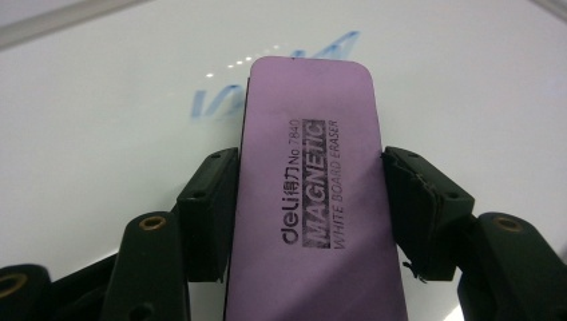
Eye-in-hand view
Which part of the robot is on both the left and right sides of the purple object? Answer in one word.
Gripper

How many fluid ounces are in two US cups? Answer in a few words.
16 fluid ounces

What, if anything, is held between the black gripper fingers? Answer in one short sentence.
The gripper is holding a purple rectangular block with printed text.

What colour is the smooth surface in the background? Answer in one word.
White

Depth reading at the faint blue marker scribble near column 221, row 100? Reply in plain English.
The distance from the camera to the faint blue marker scribble near column 221, row 100 is 147 mm.

